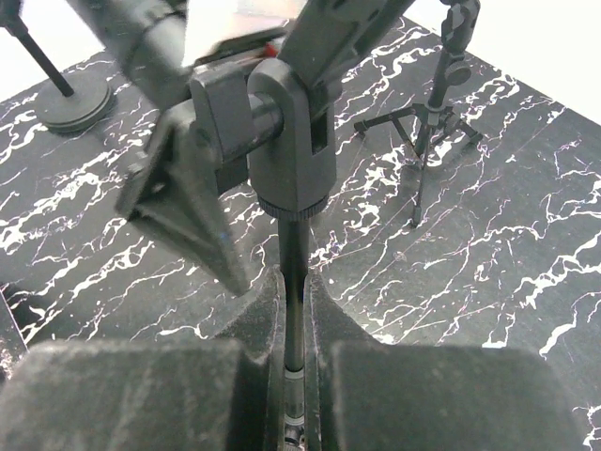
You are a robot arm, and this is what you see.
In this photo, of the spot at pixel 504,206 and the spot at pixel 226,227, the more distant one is the spot at pixel 504,206.
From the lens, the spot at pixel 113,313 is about 398 mm away.
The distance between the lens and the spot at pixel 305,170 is 95 mm.
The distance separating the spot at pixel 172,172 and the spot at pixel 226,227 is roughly 38 mm.
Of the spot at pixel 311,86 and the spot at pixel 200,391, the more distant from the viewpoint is the spot at pixel 311,86.
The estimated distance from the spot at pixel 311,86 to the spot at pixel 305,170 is 20 mm.
